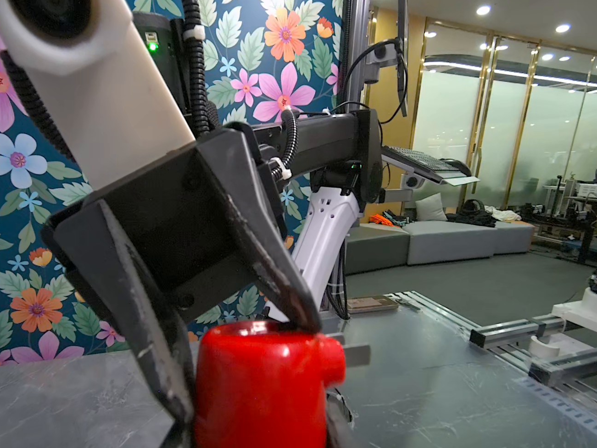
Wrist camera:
Distance from camera: which is greater, the spot at pixel (328, 429) or the spot at pixel (75, 350)?
Answer: Looks like the spot at pixel (75, 350).
The spot at pixel (538, 336) is how far from the camera? Give it in millimeters.
Answer: Approximately 773mm.
As seen in the photo, which lies farther from the camera: the spot at pixel (590, 353) or the spot at pixel (377, 184)?
Answer: The spot at pixel (590, 353) is deeper.
What depth does the camera see the spot at pixel (525, 420) at? Give it in millimeters.
Answer: It's 505mm away.
